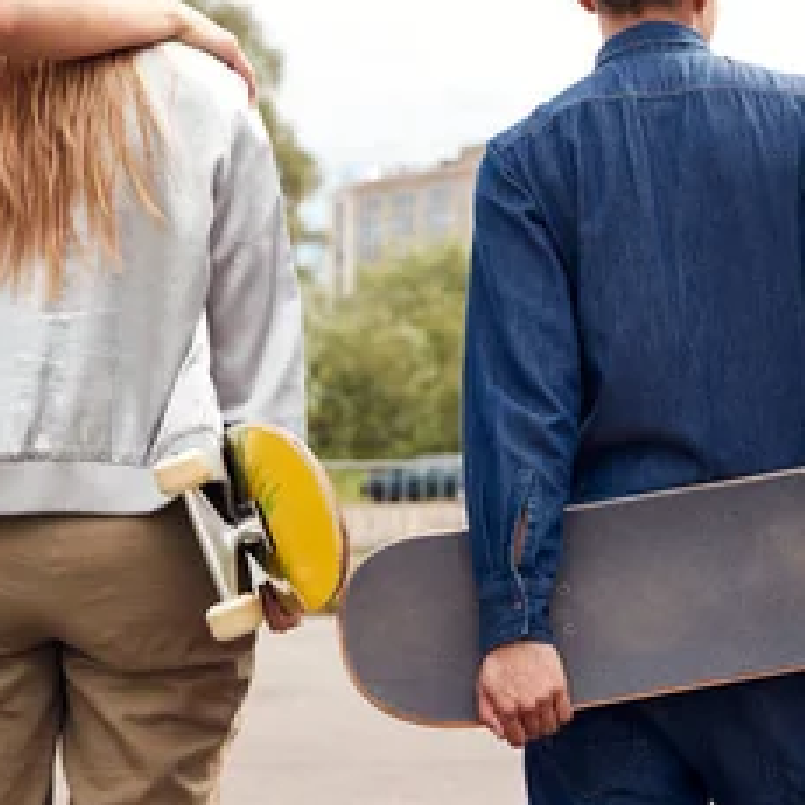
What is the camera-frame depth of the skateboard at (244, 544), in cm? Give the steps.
Opposite edges: (234, 425), (299, 617)
Actual span across the line of sight ≈ 25.9 cm
Apparent span = √((299 − 234)² + (617 − 425)²) = 203 px
Focal length ≈ 2260 px
Distance = focal length × actual span ÷ apparent span = 2260 × 25.9 ÷ 203 = 288.3 cm
